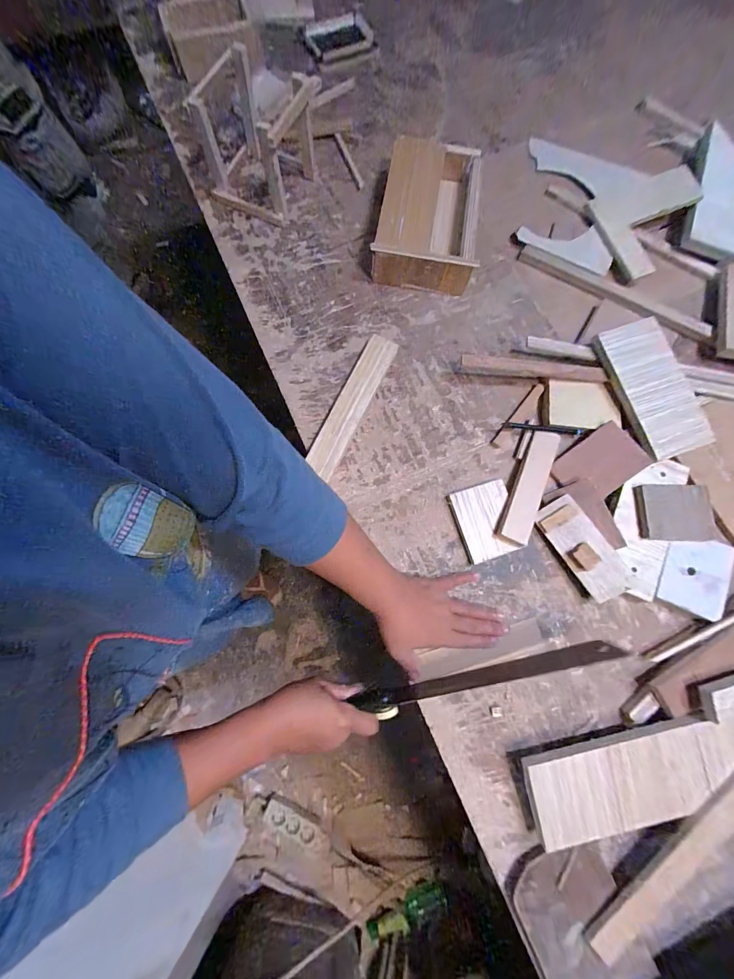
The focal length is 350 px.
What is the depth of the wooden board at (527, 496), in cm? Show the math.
Endpoints: (548, 432), (510, 545)
Real size ≈ 15.6 cm
Apparent size = √((548 - 510)² + (545 - 432)²) = 119 px
Depth = focal length × real size / apparent size = 350 × 15.6 / 119 = 45.9 cm
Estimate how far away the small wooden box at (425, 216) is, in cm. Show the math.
Endpoints: (425, 138), (425, 290)
Real size ≈ 23.1 cm
Apparent size = 290 - 138 = 152 px
Depth = focal length × real size / apparent size = 350 × 23.1 / 152 = 53.2 cm
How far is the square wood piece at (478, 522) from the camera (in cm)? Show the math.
Endpoints: (474, 485), (496, 558)
Real size ≈ 10.1 cm
Apparent size = √((496 - 474)² + (558 - 485)²) = 76 px
Depth = focal length × real size / apparent size = 350 × 10.1 / 76 = 46.5 cm
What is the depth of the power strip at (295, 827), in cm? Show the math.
Endpoints: (263, 806), (330, 846)
Real size ≈ 21.6 cm
Apparent size = √((330 - 263)² + (846 - 806)²) = 78 px
Depth = focal length × real size / apparent size = 350 × 21.6 / 78 = 96.9 cm
